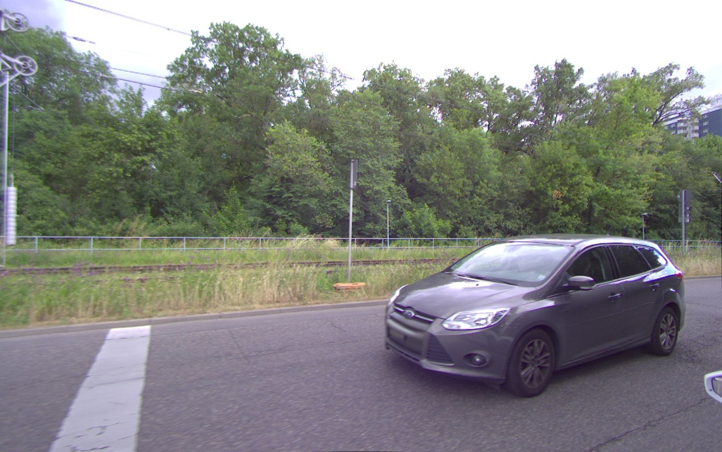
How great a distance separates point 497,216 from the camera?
117ft

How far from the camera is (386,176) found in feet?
92.5

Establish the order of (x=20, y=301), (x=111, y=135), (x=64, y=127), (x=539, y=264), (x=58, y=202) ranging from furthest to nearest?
1. (x=64, y=127)
2. (x=111, y=135)
3. (x=58, y=202)
4. (x=20, y=301)
5. (x=539, y=264)

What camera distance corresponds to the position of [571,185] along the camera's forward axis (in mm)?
34825

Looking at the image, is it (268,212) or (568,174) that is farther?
(568,174)

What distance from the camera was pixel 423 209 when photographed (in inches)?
1237

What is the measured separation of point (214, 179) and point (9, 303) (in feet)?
115

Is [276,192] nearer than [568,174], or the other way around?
[276,192]

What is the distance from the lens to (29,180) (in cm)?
2369

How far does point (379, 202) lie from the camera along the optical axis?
29.9 m

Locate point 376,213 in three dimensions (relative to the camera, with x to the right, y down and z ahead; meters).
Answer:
(1.03, -1.16, 29.88)

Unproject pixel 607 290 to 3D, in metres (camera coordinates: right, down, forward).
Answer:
(2.70, 0.66, 4.11)

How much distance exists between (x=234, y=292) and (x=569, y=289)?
18.7ft

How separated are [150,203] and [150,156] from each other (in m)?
3.15

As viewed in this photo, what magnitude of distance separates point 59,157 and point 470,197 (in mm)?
33978

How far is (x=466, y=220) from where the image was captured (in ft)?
115

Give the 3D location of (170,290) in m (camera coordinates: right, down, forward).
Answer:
(-3.44, 1.06, 6.59)

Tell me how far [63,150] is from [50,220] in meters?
9.56

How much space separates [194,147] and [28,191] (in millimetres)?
17646

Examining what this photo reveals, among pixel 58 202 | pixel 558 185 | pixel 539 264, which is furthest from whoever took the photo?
pixel 558 185

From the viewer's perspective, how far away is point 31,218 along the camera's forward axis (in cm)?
2263

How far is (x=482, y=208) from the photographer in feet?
117

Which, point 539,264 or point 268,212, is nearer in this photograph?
point 539,264
